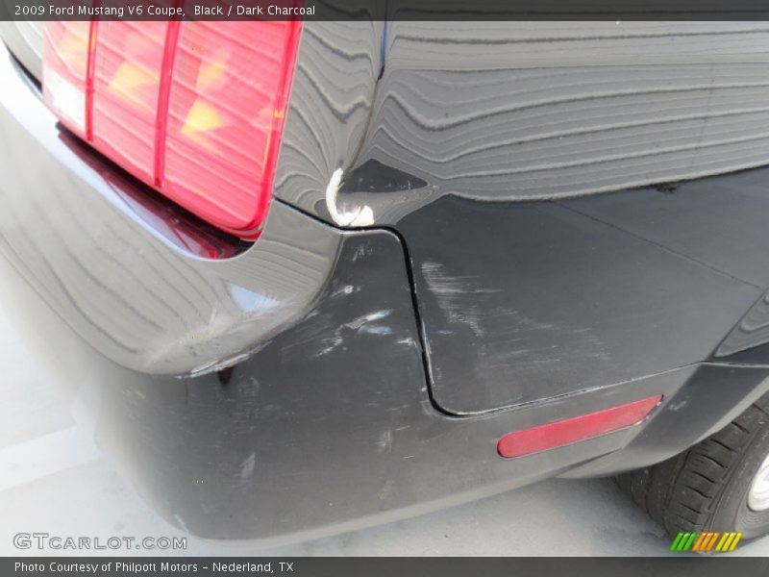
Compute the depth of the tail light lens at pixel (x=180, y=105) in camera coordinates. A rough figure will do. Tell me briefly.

It's roughly 141 cm from the lens.

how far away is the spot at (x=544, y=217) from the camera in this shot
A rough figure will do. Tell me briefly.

Roughly 147 cm from the viewpoint.

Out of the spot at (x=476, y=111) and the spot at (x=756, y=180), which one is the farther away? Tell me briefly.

The farther one is the spot at (x=756, y=180).

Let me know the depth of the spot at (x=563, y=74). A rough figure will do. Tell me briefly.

Approximately 140 cm.

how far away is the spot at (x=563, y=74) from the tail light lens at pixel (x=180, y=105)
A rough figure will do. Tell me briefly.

Close to 43 cm.

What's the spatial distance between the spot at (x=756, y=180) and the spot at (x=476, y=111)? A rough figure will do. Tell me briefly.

roughly 44 cm

